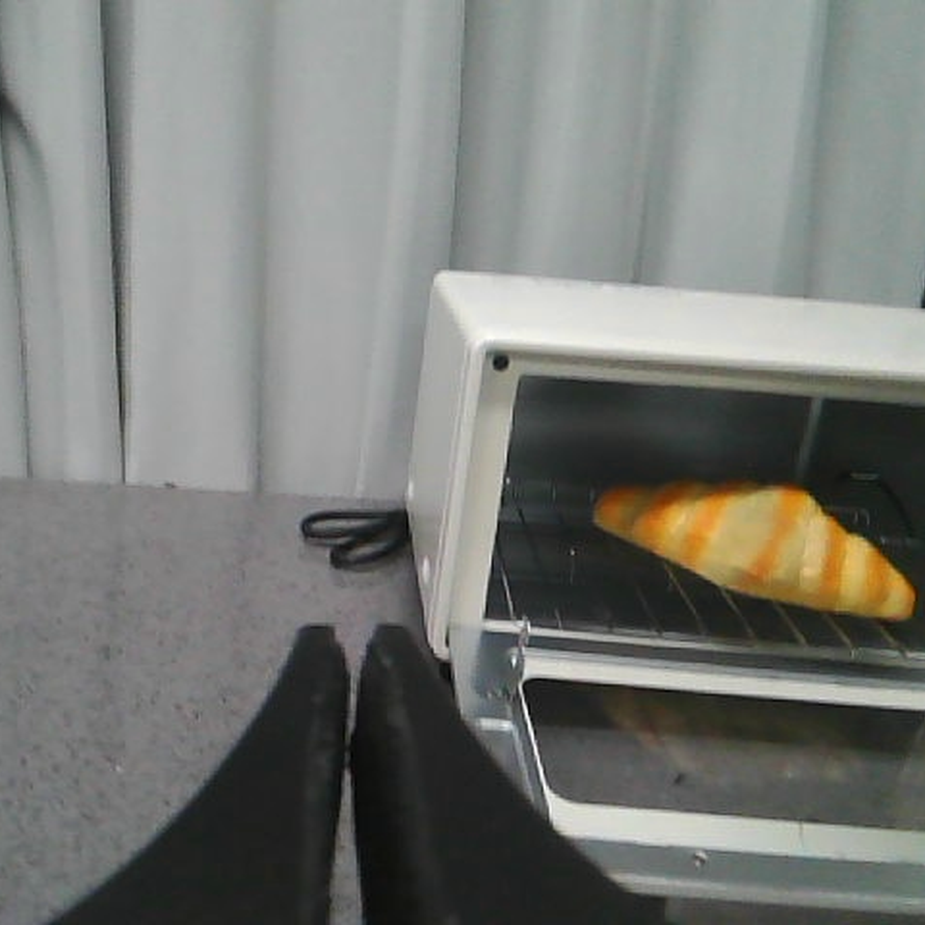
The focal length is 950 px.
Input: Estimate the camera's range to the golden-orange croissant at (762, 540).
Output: 46.9 centimetres
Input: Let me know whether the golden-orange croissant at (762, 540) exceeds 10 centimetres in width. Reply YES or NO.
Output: NO
